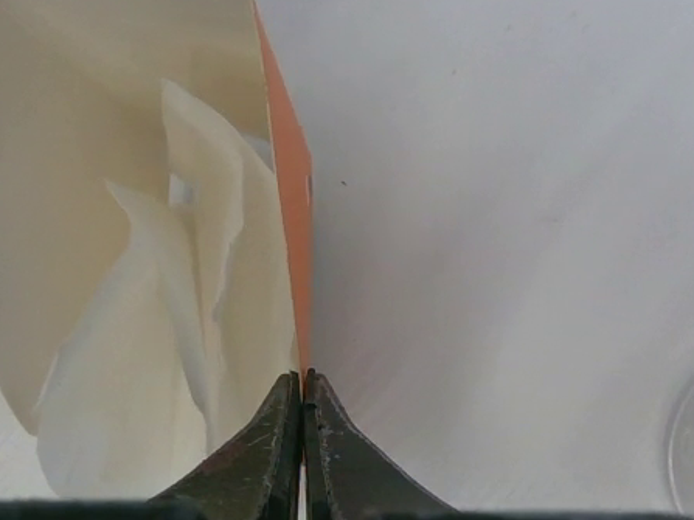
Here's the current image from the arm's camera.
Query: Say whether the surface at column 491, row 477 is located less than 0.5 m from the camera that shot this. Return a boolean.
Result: true
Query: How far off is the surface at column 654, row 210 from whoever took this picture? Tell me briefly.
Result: The camera is 0.243 m from the surface at column 654, row 210.
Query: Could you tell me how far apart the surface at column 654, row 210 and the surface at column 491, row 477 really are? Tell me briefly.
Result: Straight line: 0.121 m.
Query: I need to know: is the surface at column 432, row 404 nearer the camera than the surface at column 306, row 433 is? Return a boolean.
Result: false
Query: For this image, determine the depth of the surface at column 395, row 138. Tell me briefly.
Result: I'd estimate 0.245 m.
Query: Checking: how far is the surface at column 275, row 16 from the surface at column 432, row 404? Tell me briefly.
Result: It comes to 0.167 m.
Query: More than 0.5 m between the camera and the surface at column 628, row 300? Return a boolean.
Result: false
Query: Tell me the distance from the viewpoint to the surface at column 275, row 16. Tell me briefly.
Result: Looks like 0.252 m.
